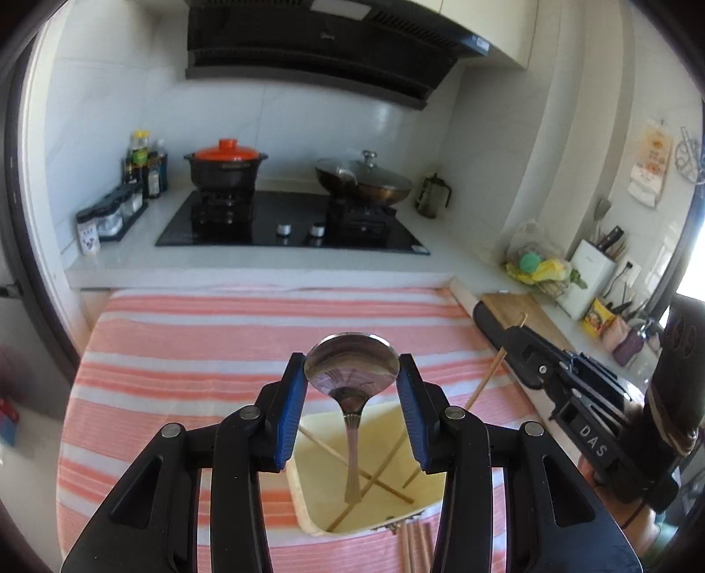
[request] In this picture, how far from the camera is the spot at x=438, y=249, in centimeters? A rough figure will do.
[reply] 84
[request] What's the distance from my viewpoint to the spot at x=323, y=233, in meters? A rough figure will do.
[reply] 0.71
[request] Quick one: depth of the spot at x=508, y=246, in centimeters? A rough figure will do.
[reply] 84
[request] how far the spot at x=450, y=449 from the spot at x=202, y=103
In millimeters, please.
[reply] 1111
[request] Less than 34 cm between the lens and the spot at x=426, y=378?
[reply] No.
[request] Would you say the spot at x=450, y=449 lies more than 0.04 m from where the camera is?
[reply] Yes.
